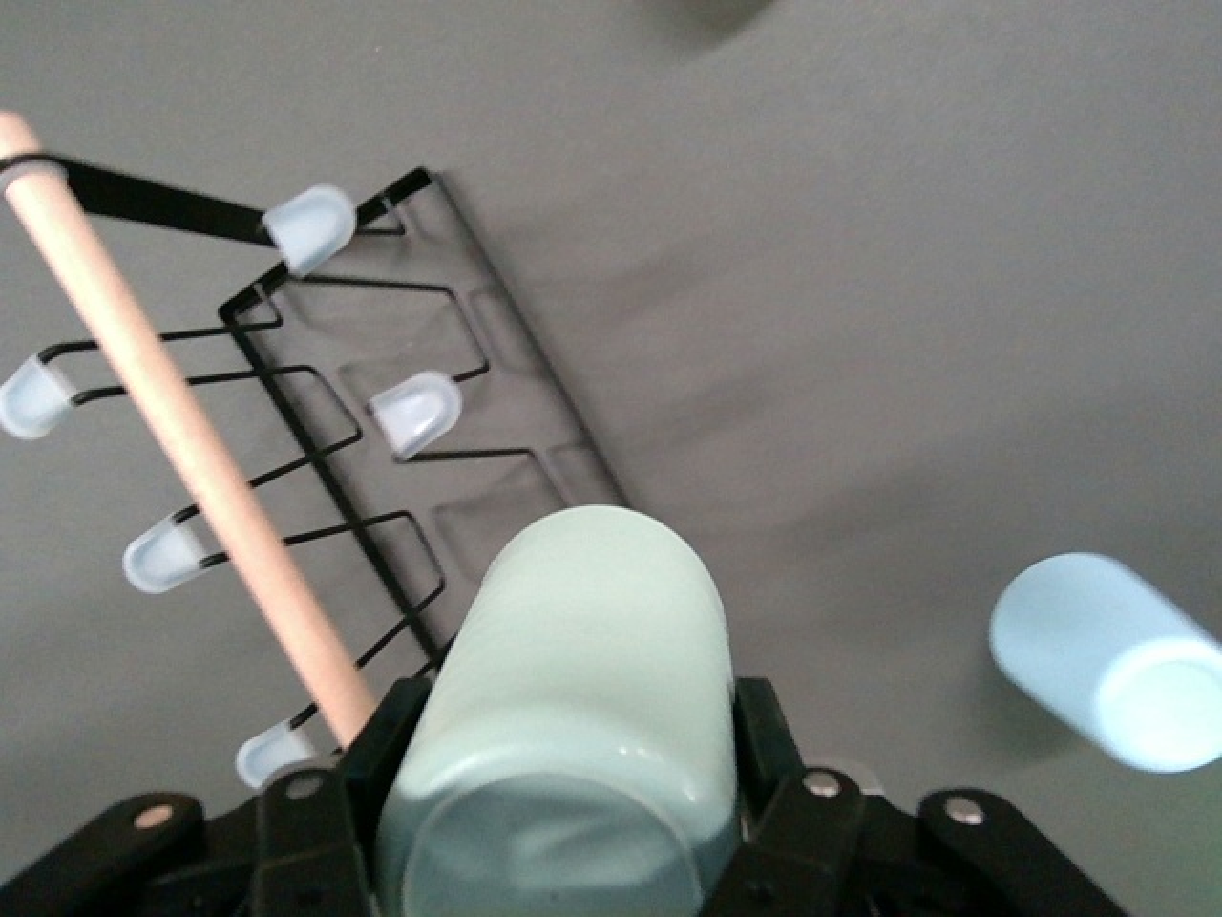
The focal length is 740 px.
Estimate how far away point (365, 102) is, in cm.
35.2
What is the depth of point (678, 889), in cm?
10.3
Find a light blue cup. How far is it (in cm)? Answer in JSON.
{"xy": [1108, 660], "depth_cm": 28.9}
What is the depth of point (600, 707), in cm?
10.4
